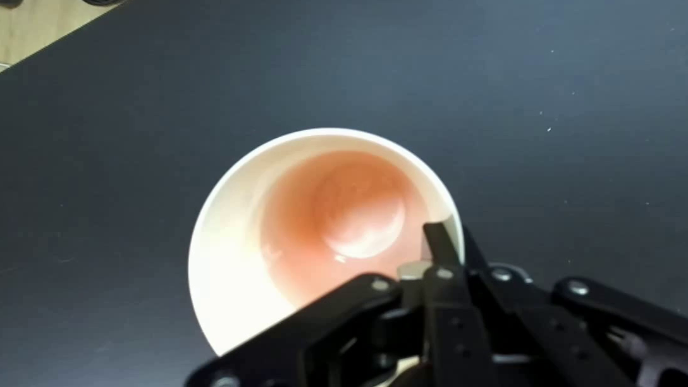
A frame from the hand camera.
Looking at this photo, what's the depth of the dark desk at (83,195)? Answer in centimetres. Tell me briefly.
Looks like 38.2 centimetres.
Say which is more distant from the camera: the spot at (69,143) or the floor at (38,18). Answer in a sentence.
It would be the floor at (38,18).
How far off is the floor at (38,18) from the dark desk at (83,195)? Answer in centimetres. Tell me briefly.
About 105.2 centimetres apart.
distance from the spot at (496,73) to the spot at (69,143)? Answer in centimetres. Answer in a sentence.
They're about 33.1 centimetres apart.
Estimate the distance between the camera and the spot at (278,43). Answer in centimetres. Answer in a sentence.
It's roughly 34.3 centimetres from the lens.
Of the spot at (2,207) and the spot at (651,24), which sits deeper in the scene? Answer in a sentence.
I think the spot at (2,207).
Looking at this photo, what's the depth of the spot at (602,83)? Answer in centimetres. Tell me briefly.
Looks like 31.0 centimetres.
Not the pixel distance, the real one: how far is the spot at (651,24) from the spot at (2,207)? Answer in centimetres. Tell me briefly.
50.8 centimetres
